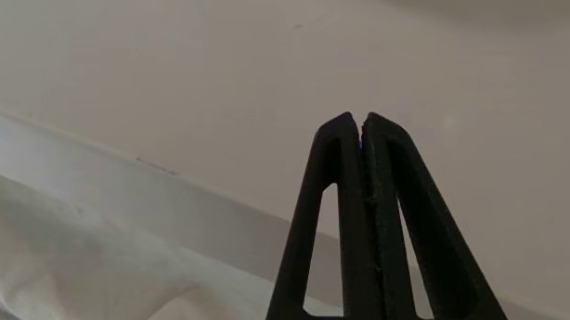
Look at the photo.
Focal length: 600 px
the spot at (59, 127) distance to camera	8.2 in
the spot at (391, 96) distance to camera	8.2 in
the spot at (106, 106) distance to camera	8.3 in
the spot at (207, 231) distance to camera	8.3 in
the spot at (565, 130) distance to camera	7.8 in
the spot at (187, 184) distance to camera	7.7 in
